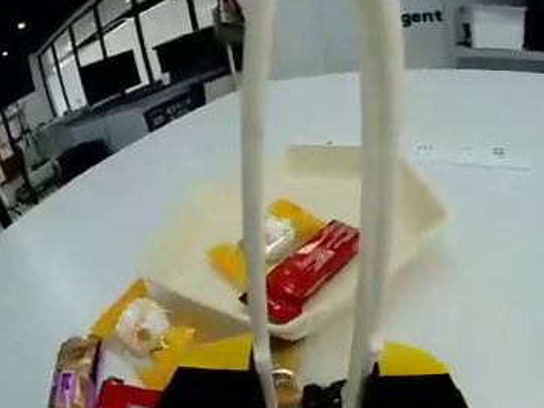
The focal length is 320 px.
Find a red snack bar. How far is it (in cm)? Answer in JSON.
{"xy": [322, 258], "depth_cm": 18.8}
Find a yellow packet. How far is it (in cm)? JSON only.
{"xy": [287, 220], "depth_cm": 22.5}
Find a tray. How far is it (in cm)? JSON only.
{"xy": [317, 177], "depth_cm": 30.8}
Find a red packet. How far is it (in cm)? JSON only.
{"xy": [117, 396], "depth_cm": 11.9}
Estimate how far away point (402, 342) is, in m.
0.148
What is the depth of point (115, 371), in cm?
14.8
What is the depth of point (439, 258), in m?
0.196
